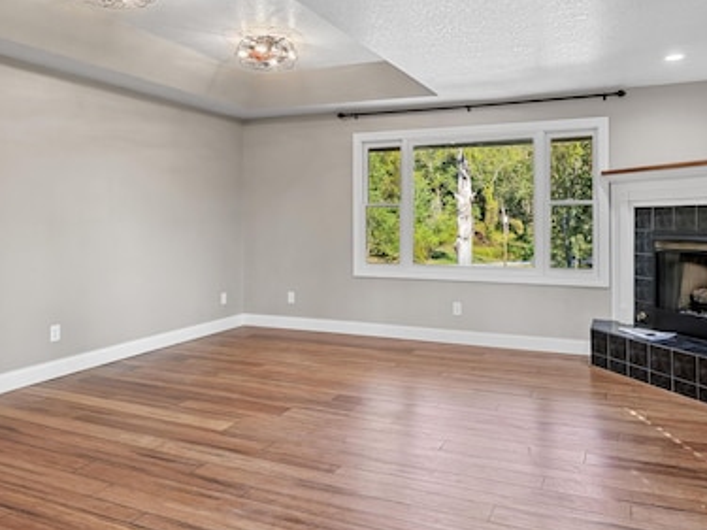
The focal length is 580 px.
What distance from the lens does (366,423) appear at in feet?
11.5

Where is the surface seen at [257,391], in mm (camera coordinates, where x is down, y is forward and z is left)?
(903, 4195, 683)

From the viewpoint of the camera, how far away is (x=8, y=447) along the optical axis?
3.18 meters

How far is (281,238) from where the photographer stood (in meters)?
6.56

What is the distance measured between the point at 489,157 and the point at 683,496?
3.78 metres

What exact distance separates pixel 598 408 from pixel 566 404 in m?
0.20

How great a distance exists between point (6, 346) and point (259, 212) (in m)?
3.02

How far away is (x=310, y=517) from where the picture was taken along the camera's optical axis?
7.87 ft

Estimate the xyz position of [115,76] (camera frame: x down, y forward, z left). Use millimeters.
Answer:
(-1512, 4638, 1891)

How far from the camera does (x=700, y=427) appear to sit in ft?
11.0

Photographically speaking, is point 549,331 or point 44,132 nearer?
point 44,132

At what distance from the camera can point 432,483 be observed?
2691 millimetres

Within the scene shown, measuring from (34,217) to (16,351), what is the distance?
39.1 inches

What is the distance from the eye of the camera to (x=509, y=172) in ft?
18.2

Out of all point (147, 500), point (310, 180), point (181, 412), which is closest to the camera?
point (147, 500)

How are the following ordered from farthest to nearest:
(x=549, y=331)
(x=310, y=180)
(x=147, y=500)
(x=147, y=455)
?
1. (x=310, y=180)
2. (x=549, y=331)
3. (x=147, y=455)
4. (x=147, y=500)

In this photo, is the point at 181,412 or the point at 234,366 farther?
the point at 234,366

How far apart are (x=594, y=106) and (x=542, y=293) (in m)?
1.78

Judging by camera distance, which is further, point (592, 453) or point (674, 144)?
point (674, 144)

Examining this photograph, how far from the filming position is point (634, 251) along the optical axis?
4.79 metres

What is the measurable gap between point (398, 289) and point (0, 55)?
3.92 meters

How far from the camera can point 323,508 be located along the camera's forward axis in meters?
2.47

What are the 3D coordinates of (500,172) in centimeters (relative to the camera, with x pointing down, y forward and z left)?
(-92, 560, -146)
